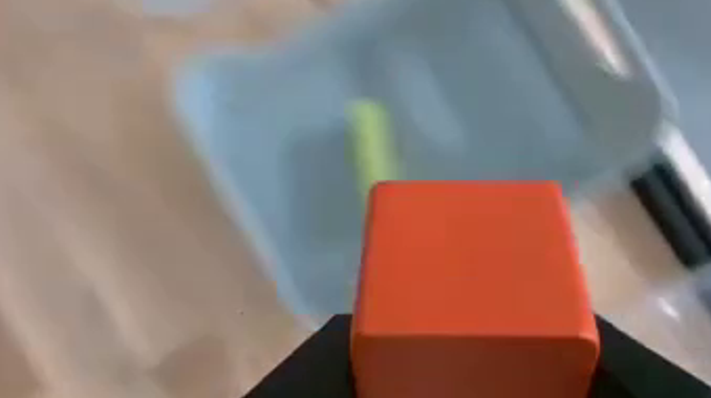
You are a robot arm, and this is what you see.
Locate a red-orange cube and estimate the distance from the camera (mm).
[466, 325], 82 millimetres
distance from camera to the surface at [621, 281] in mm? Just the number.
377
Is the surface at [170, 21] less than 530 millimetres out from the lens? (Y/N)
Y
